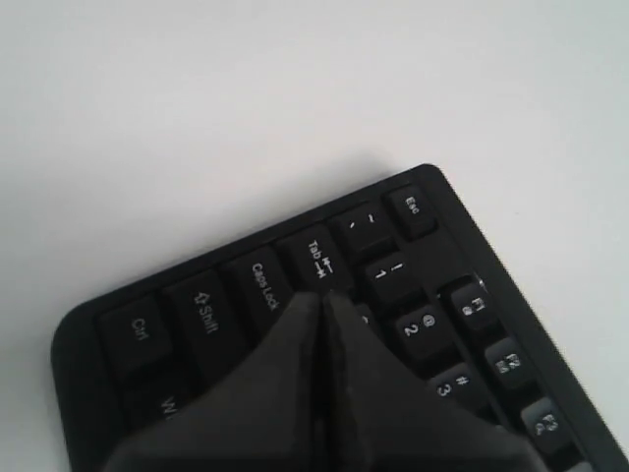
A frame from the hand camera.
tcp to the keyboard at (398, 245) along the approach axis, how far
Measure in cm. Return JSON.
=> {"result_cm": 4.7}
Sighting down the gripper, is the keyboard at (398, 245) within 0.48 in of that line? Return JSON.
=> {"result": false}
